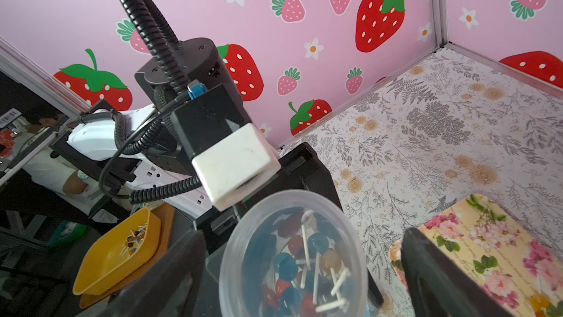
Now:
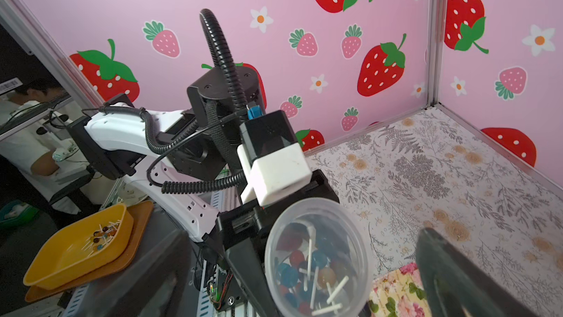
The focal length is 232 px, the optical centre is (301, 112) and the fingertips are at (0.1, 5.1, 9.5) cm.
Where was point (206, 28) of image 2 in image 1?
out of view
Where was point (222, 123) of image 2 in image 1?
[166, 111]
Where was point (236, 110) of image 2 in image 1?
[178, 94]
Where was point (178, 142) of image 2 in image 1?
[144, 138]
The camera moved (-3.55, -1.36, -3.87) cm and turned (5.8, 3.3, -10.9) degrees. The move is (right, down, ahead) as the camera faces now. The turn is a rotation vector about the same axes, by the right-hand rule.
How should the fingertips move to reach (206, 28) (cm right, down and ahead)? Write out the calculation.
In image 1: out of view, so can't triangulate
Depth: about 18.3 cm
Right of the camera: about -7.5 cm
Down from the camera: about -6.2 cm
From the fingertips = (right, down, depth) - fingertips = (-7.5, -6.2, 18.3) - (0.1, 5.1, 9.5) = (-7.6, -11.3, 8.8) cm
Between the fingers? no
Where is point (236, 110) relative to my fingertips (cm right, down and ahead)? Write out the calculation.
In image 1: (178, 94)
Lens distortion: small
With the camera's turn undone = (178, 94) rotated by (-5.8, -3.3, 10.9) degrees = (165, 92)
Parallax in x = 165 - 236 = -71 px
Pixels from centre = 165 - 301 = -136 px
Depth = (focal length * move right - pixels from centre * move ahead) / parallax = (232 * (-3.55) - (-136) * (-3.87)) / (-71) = (-823.6 - 526.32) / (-71) = -1349.92 / (-71) = 19.0 cm
Right of the camera = (x - centre x) * depth / focal length = (236 - 301) * 19.0 / 232 = -5.3 cm
Down from the camera = (y - centre y) * depth / focal length = (110 - 112) * 19.0 / 232 = -0.2 cm
From the fingertips = (right, down, depth) - fingertips = (-5.3, -0.2, 19.0) - (0.1, 5.1, 9.5) = (-5.4, -5.3, 9.5) cm
Between the fingers? no
